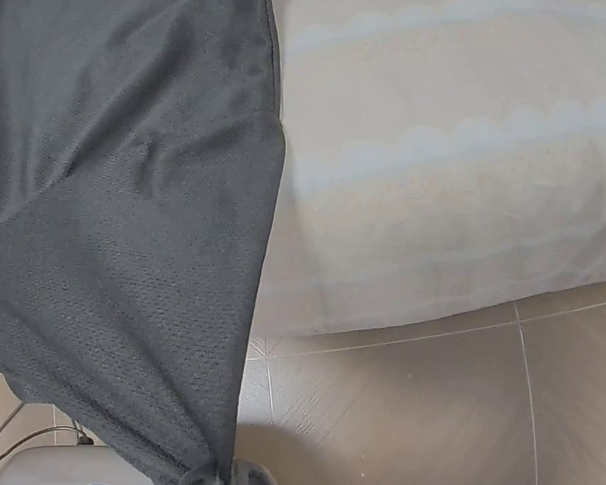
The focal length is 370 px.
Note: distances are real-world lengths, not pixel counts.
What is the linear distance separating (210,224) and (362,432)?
1.567ft

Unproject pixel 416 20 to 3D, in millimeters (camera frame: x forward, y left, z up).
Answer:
(192, -68, 123)

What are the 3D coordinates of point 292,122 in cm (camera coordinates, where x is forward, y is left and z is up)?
(17.4, 0.4, 5.7)

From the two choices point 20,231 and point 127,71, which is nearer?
point 20,231

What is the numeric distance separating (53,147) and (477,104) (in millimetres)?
218

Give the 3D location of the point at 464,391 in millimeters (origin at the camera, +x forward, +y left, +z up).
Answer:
(519, -249, -214)

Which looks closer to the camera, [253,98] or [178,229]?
[178,229]

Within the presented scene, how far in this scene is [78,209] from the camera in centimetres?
14.8

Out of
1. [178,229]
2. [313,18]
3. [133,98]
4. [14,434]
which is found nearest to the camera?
[178,229]

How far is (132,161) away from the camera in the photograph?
15.5 centimetres

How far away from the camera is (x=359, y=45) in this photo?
0.614 feet

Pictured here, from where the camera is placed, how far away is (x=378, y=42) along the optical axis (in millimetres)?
187

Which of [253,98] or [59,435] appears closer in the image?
[253,98]

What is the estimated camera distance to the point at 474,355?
53.4 centimetres

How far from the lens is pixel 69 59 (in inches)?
7.66

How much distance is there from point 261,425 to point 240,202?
0.471 metres

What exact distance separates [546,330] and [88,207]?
0.645 m

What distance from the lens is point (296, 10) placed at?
200mm

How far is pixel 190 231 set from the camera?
142mm

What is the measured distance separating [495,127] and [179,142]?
150mm

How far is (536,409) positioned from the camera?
50.6cm

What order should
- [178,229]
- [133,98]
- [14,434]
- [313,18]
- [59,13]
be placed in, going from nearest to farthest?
[178,229] → [133,98] → [313,18] → [59,13] → [14,434]

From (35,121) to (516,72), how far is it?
269 millimetres
